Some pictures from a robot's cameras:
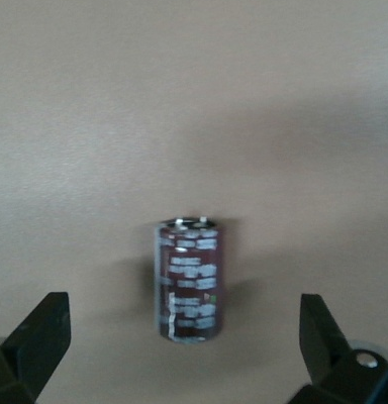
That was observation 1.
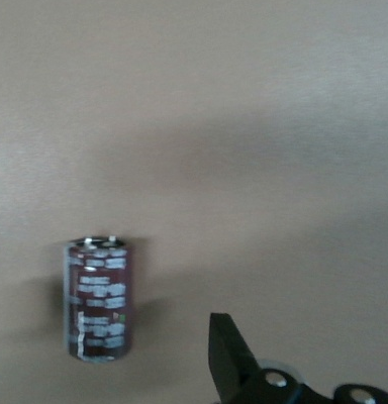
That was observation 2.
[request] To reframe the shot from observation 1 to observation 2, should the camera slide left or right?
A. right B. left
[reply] A.
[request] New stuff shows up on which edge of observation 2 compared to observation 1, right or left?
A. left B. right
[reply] B.
